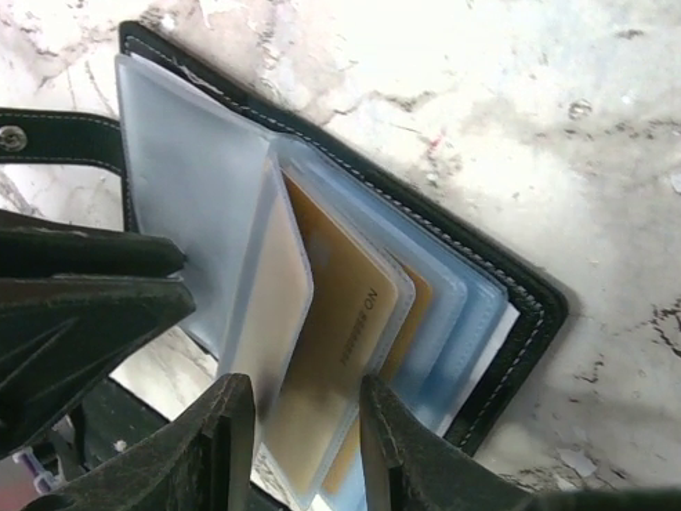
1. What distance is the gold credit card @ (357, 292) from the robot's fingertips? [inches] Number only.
1.1
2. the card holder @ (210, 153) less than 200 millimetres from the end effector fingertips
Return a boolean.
true
